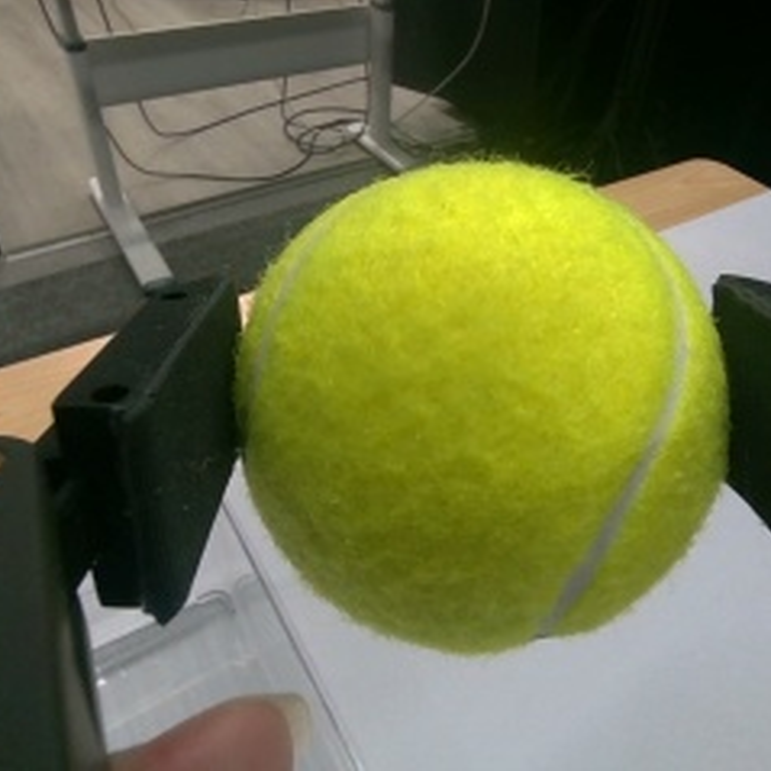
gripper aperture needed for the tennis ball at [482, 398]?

67 mm

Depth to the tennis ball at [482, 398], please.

84 mm

